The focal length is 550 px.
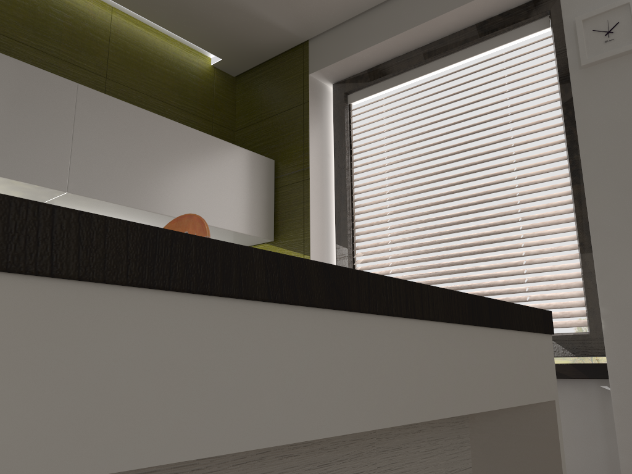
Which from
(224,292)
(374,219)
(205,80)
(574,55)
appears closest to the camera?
(224,292)

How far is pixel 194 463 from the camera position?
707mm

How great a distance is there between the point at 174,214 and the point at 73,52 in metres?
0.88

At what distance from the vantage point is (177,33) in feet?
9.10

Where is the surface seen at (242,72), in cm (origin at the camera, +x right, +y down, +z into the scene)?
(-42, -95, 315)

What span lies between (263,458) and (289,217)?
1.98 metres

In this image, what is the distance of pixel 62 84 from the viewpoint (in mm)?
2011

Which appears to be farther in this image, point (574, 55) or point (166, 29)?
point (166, 29)

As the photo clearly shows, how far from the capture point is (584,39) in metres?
1.81

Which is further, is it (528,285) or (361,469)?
(528,285)

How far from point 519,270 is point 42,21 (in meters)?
2.24

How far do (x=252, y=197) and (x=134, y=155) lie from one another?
652 millimetres

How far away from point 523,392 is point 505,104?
1291 cm

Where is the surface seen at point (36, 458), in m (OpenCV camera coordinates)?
(-0.19, 0.15, 0.37)

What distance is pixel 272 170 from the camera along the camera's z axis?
2825mm

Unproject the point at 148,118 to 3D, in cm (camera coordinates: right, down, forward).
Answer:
(-70, -49, 228)

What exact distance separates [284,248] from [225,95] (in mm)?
1014

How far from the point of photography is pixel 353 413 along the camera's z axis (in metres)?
0.65

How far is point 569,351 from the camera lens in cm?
194

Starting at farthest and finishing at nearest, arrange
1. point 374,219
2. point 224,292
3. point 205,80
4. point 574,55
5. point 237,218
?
point 374,219
point 205,80
point 237,218
point 574,55
point 224,292

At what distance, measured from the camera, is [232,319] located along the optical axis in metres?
0.53

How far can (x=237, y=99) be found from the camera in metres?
3.17

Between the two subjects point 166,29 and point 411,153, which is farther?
point 411,153
